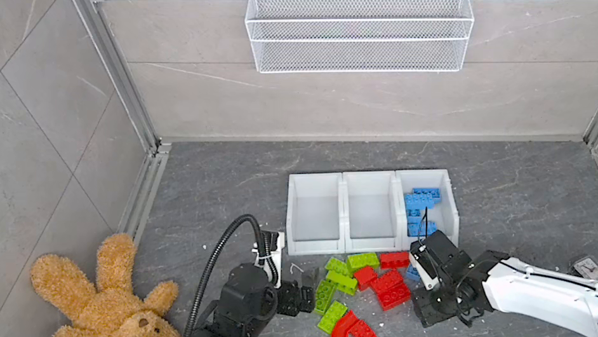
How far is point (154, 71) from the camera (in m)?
1.098
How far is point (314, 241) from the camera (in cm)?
99.5
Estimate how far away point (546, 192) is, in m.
1.133
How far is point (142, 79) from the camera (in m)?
1.120
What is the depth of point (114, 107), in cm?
110.0
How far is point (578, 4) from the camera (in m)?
0.983
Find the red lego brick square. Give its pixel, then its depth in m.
(365, 276), 0.952 m
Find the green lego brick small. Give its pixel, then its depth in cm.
(327, 323), 90.3 cm
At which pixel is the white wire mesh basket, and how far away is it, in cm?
(368, 18), 133.6 cm
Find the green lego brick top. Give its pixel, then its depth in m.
(355, 262), 0.968 m
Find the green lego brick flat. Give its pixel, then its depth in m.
(333, 265), 0.989 m
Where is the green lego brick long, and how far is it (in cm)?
(346, 283), 94.3 cm
